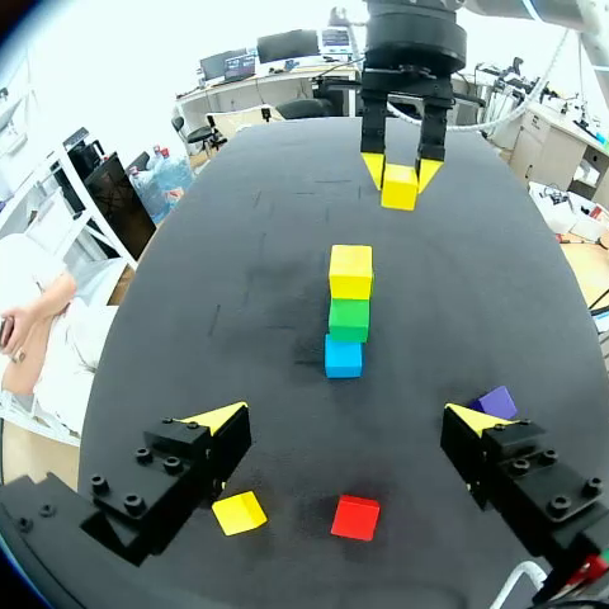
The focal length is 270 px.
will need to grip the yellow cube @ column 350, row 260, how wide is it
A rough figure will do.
3 cm
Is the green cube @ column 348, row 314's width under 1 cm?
No
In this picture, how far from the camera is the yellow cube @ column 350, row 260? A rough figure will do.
20 cm
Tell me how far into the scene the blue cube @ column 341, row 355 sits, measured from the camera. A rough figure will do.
22 cm
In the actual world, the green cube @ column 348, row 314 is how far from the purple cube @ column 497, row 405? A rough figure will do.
15 cm
